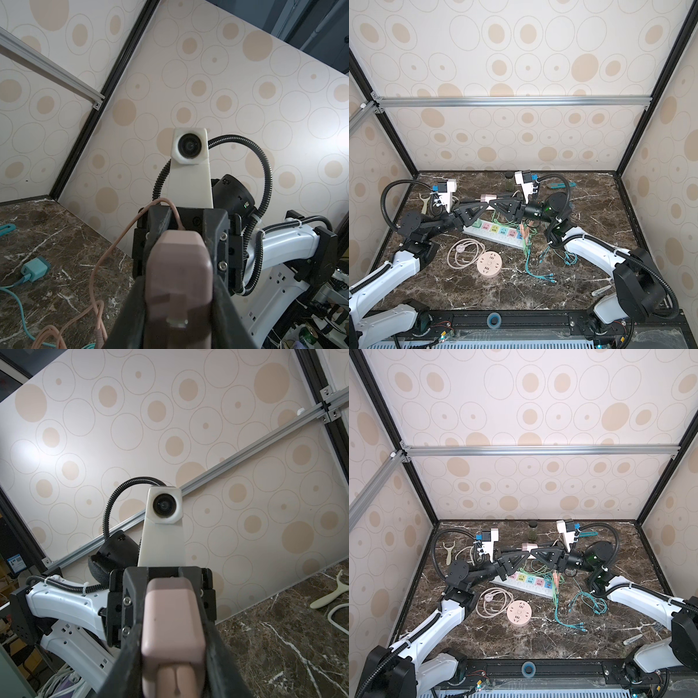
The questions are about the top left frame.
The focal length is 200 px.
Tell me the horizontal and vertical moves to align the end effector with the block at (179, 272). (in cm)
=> 0 cm right, then 2 cm up.
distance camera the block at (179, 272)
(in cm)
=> 8 cm.
